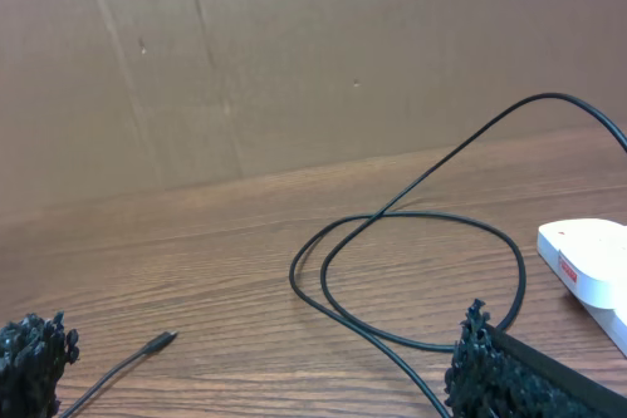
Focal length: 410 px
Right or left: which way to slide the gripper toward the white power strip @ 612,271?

right

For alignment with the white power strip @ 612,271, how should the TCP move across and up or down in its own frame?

right: 221mm and down: 81mm

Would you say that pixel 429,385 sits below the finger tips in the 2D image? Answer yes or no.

yes

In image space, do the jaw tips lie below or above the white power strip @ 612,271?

below

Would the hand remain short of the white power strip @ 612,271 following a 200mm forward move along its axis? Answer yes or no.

no

